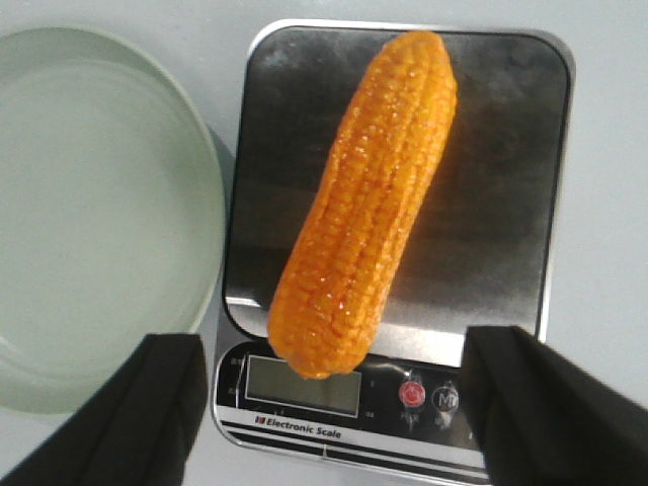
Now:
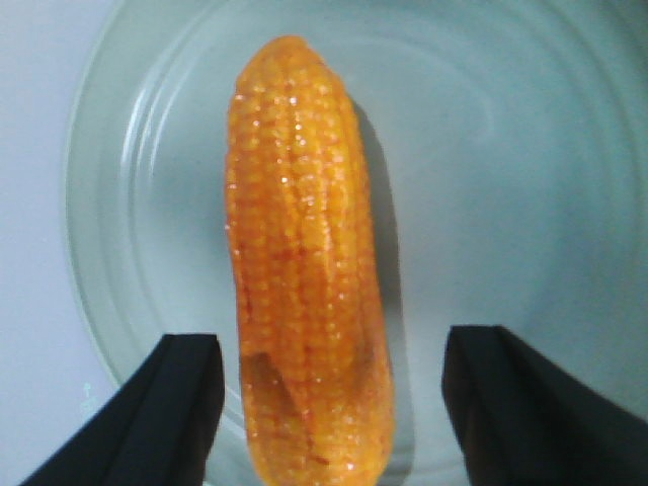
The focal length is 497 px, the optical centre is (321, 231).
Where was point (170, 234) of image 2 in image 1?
out of view
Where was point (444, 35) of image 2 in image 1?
[136, 118]
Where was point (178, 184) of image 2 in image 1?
out of view
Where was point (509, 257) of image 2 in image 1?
[163, 243]
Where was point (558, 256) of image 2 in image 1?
[184, 243]
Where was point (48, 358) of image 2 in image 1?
out of view
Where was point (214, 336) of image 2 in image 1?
on the gripper
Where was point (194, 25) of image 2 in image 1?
out of view
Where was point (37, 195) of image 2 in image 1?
out of view
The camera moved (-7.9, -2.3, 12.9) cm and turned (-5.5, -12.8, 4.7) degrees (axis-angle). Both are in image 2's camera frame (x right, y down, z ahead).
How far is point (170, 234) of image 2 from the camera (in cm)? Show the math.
In image 1: out of view, so can't triangulate
Depth by eye ≈ 19.3 cm
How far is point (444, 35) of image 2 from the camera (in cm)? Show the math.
In image 1: (136, 118)
Lens distortion: small
With the camera's turn undone = (136, 118) rotated by (5.5, 12.8, -4.7) degrees = (241, 85)
Parallax in x = 241 - 444 = -203 px
Pixels from centre = 241 - 321 = -80 px
Depth = (focal length * move right - pixels from centre * move ahead) / parallax = (497 * (-7.9) - (-80) * 12.9) / (-203) = (-3926.3 - (-1032)) / (-203) = -2894.3 / (-203) = 14.3 cm
